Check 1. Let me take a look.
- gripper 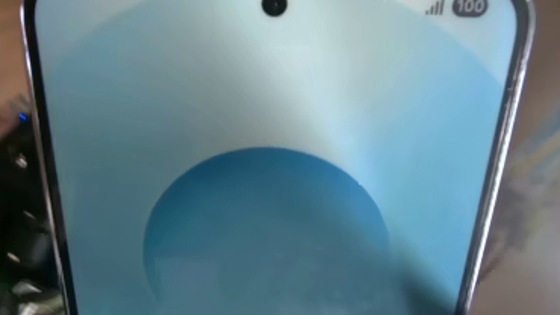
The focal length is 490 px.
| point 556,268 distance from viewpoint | 226.6 cm |
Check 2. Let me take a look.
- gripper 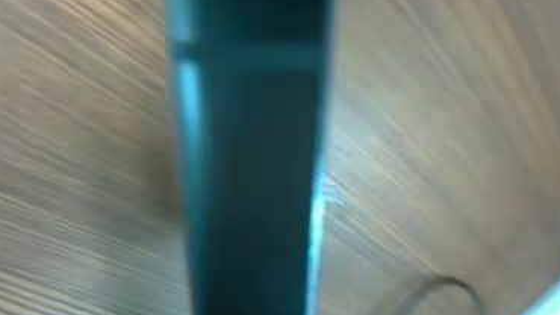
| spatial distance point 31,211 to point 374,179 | 20.0 cm |
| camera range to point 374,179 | 31.8 cm |
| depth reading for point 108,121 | 21.9 cm |
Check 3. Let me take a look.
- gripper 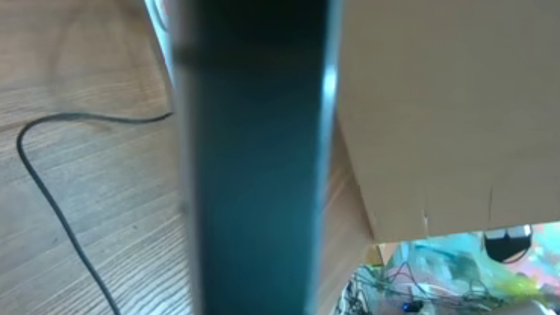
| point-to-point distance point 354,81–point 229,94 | 87.4 cm |
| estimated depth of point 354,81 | 90.0 cm |
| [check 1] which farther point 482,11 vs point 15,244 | point 15,244 |
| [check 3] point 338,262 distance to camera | 84.0 cm |
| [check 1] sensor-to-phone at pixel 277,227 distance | 7.8 cm |
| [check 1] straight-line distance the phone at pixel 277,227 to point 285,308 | 1.5 cm |
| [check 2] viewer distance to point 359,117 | 28.6 cm |
